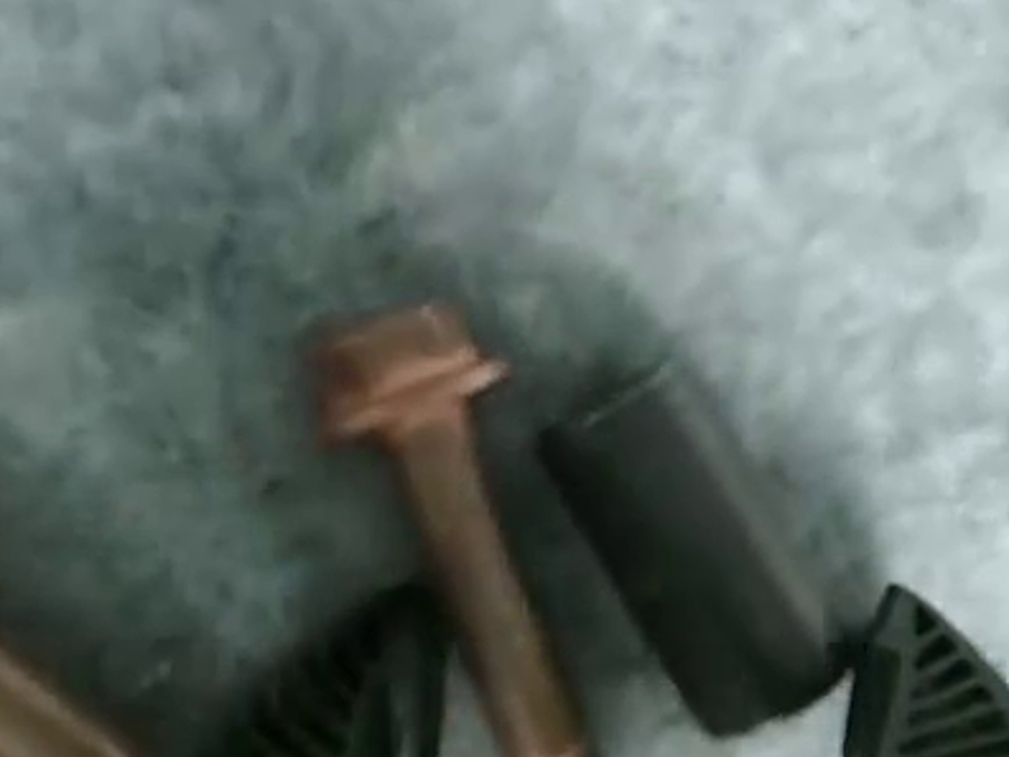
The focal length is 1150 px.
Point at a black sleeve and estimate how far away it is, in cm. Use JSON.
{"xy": [689, 536], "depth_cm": 10.7}
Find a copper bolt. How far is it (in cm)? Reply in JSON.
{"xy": [475, 554], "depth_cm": 10.8}
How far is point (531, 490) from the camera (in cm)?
11.8
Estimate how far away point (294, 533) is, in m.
0.115
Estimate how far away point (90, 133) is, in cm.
11.5
